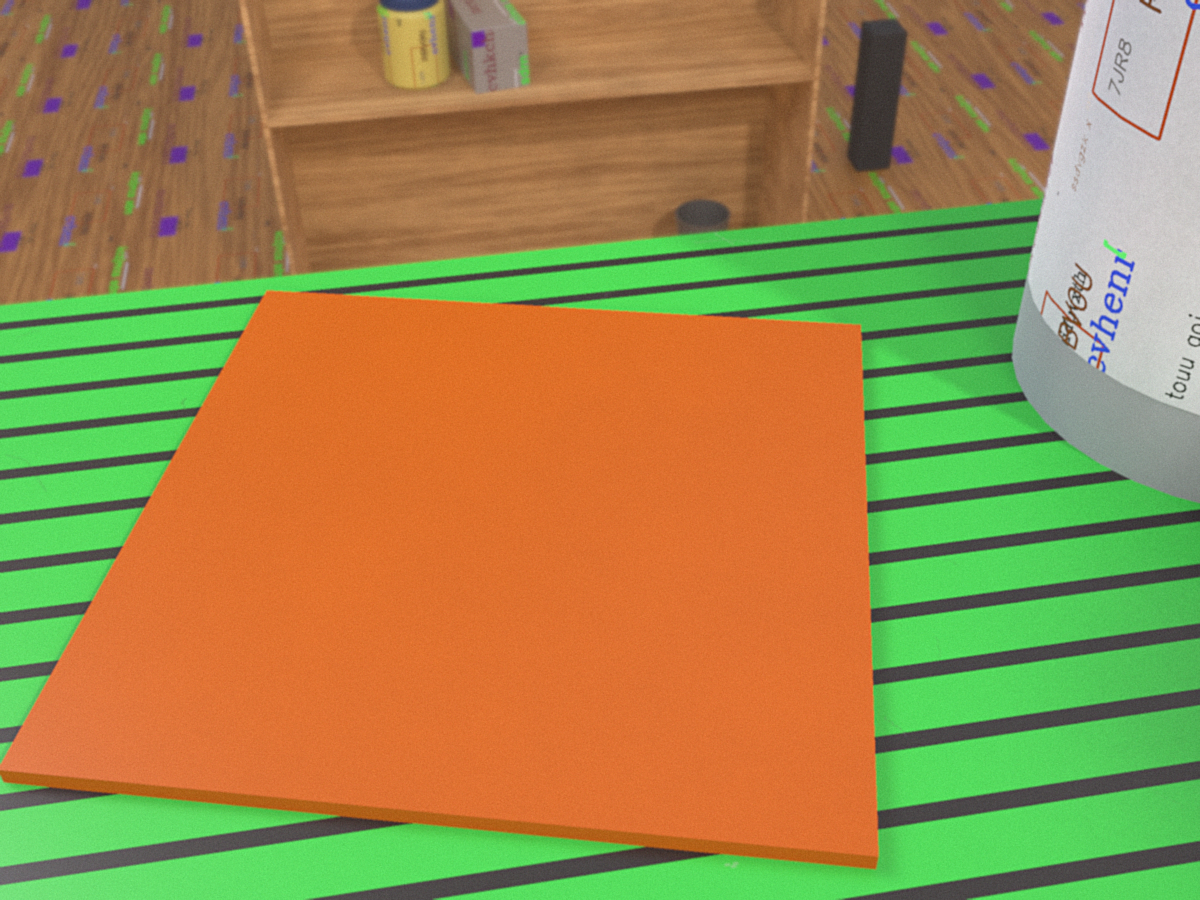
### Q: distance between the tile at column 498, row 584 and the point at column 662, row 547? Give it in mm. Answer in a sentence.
The distance from the tile at column 498, row 584 to the point at column 662, row 547 is 23 mm.

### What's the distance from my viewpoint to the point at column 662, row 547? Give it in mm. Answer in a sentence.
Relative to the camera, the point at column 662, row 547 sits at a depth of 189 mm.

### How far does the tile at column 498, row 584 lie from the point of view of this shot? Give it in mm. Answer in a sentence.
The estimated depth of the tile at column 498, row 584 from the camera is 184 mm.

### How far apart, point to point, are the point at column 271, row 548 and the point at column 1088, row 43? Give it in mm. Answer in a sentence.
Measured in 3D, the distance from the point at column 271, row 548 to the point at column 1088, row 43 is 131 mm.

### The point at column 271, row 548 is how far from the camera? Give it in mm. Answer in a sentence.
Looking through the camera, the point at column 271, row 548 is about 190 mm away.

